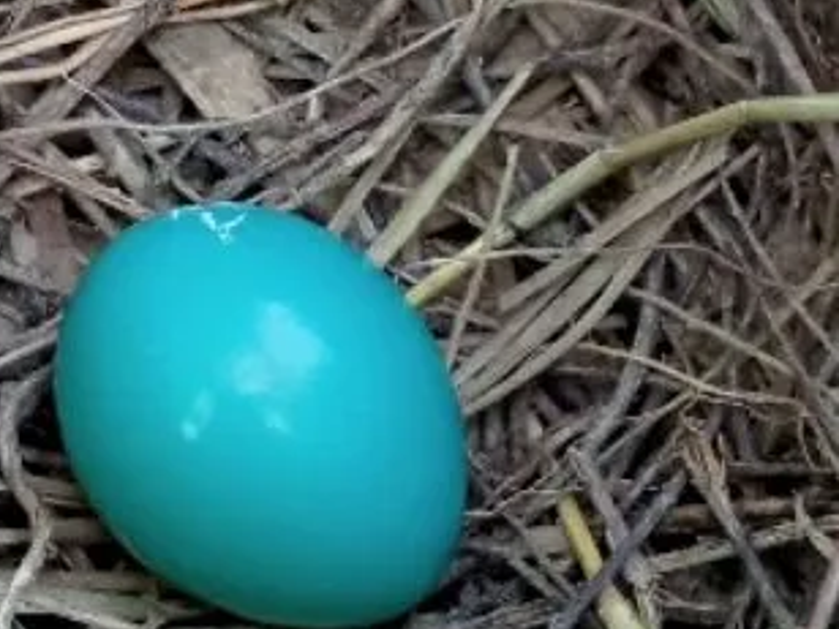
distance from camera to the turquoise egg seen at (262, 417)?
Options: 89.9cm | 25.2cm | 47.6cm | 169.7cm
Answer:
25.2cm
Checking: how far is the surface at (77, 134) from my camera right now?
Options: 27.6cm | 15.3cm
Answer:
27.6cm
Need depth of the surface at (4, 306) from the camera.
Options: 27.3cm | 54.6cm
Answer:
27.3cm
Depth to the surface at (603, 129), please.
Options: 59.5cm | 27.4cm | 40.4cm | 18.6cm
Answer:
27.4cm
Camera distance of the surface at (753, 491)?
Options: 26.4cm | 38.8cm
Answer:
26.4cm
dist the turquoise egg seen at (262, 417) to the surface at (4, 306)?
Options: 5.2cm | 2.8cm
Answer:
2.8cm
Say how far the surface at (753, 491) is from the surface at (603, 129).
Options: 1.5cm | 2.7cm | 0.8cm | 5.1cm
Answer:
2.7cm
